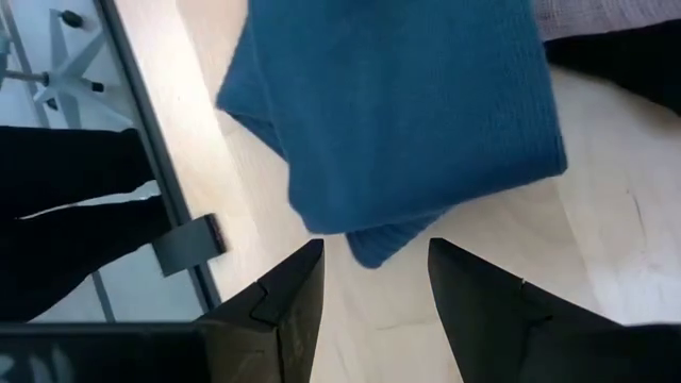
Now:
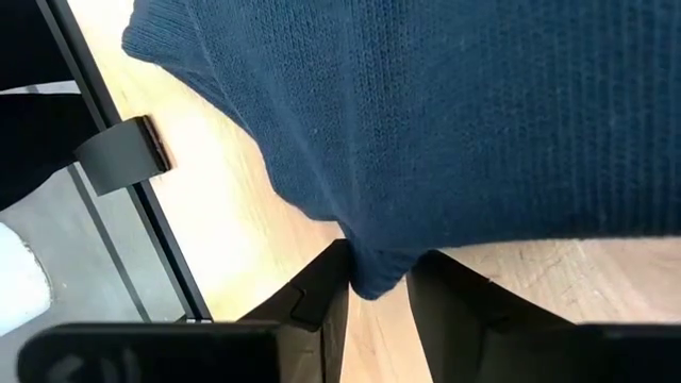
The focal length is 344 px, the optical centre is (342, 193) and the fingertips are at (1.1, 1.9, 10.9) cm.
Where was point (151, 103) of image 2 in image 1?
[216, 203]
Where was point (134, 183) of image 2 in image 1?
[195, 265]
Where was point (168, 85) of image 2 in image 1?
[231, 187]
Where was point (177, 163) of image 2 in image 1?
[231, 246]
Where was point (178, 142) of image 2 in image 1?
[233, 230]
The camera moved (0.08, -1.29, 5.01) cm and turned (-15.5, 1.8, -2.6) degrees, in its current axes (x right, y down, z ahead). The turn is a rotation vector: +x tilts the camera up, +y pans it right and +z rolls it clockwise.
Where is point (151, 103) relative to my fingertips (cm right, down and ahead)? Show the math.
Match in image 1: (216, 203)
Lens distortion: small
Corrected for the turn = (216, 203) rotated by (15.5, -1.8, 2.6) degrees = (201, 101)
Disparity in x = 201 - 151 = 50 px
Pixels from centre = 201 - 342 = -141 px
Depth = (focal length · move right - pixels from centre · move ahead) / disparity = (344 · 0.08 - (-141) · 5.01) / 50 = (27.52 - (-706.41)) / 50 = 733.93 / 50 = 14.7 cm
Right of the camera = (x - centre x) · depth / focal length = (151 - 342) · 14.7 / 344 = -8.2 cm
Down from the camera = (y - centre y) · depth / focal length = (103 - 193) · 14.7 / 344 = -3.8 cm
Offset = (right, down, depth) - fingertips = (-8.2, -3.8, 14.7) - (1.1, 1.9, 10.9) = (-9.3, -5.7, 3.8) cm
If I closed now, would that point be between the fingertips? no
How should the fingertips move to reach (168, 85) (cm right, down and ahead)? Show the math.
Match in image 1: (231, 187)
Lens distortion: small
Corrected for the turn = (231, 187) rotated by (15.5, -1.8, 2.6) degrees = (216, 85)
Disparity in x = 216 - 168 = 48 px
Pixels from centre = 216 - 342 = -126 px
Depth = (focal length · move right - pixels from centre · move ahead) / disparity = (344 · 0.08 - (-126) · 5.01) / 48 = (27.52 - (-631.26)) / 48 = 658.78 / 48 = 13.7 cm
Right of the camera = (x - centre x) · depth / focal length = (168 - 342) · 13.7 / 344 = -6.9 cm
Down from the camera = (y - centre y) · depth / focal length = (85 - 193) · 13.7 / 344 = -4.3 cm
Offset = (right, down, depth) - fingertips = (-6.9, -4.3, 13.7) - (1.1, 1.9, 10.9) = (-8.0, -6.2, 2.8) cm
If I closed now, would that point be between the fingertips? no
